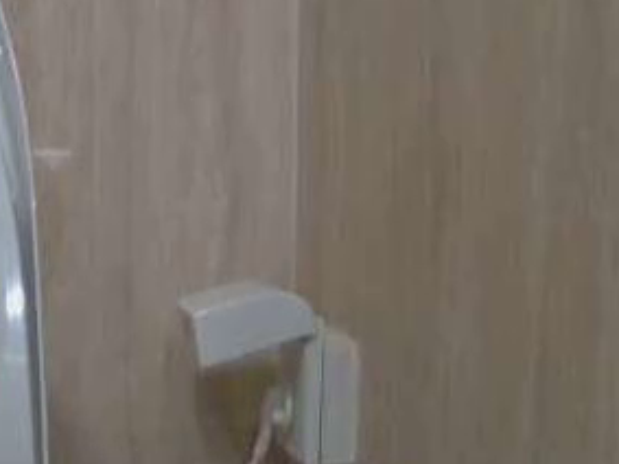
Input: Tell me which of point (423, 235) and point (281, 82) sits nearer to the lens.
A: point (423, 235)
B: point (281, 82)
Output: A
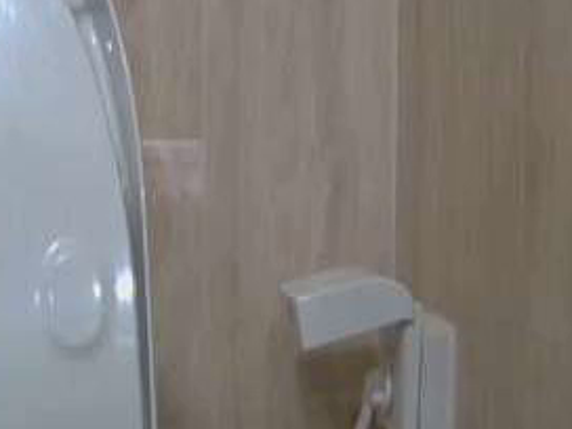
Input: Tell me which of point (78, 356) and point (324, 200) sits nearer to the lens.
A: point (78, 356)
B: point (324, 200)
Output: A
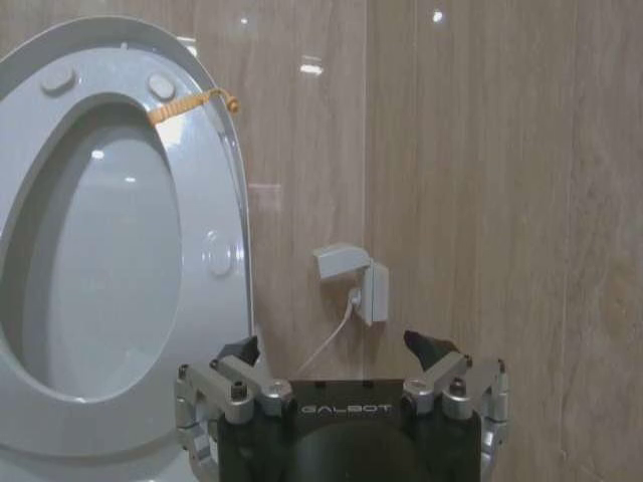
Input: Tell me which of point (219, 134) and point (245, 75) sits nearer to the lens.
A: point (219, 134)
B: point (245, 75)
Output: A
